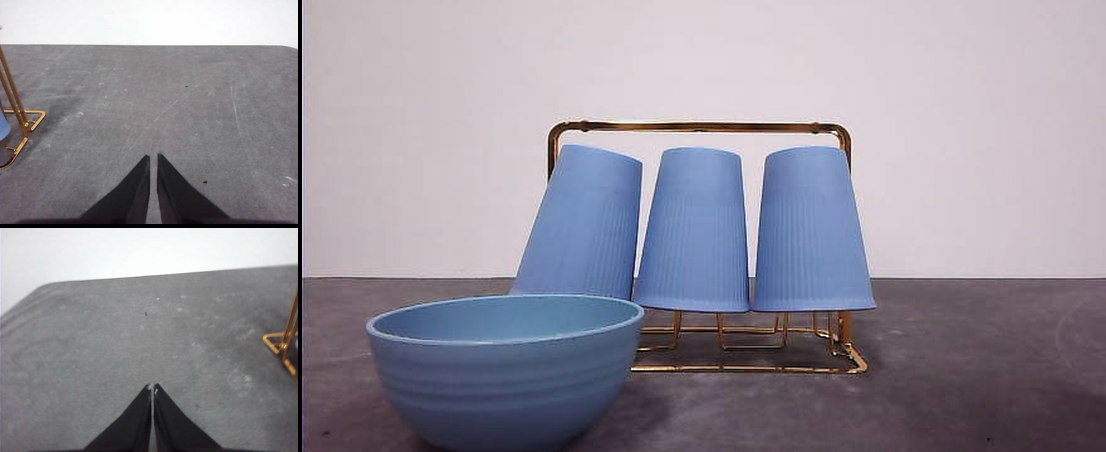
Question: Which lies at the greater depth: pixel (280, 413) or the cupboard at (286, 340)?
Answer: The cupboard at (286, 340)

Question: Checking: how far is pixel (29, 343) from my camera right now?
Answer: Approximately 40.8 centimetres

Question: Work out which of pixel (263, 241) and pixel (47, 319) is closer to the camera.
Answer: Pixel (47, 319)

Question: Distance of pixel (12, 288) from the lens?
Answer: Approximately 74.4 centimetres

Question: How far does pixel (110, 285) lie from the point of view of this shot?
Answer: Approximately 65.9 centimetres

